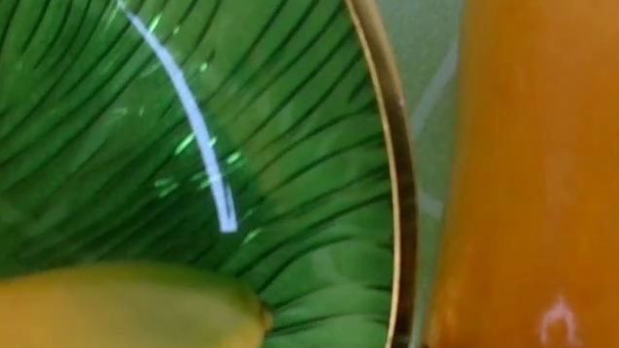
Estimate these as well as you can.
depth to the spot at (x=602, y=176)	0.104 m.
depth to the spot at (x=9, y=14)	0.161 m.
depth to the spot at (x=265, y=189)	0.148 m.
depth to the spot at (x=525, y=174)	0.109 m.
